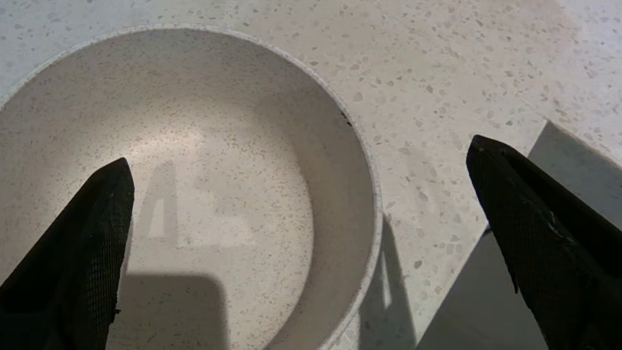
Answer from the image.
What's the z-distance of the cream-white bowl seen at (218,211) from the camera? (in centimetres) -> 17.1 centimetres
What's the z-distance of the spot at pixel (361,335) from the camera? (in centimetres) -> 17.0 centimetres
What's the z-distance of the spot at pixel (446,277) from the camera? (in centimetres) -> 18.8 centimetres
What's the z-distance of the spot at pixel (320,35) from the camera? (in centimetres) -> 22.3 centimetres
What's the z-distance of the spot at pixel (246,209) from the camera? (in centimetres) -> 17.2 centimetres
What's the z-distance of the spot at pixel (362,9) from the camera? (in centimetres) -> 23.3 centimetres
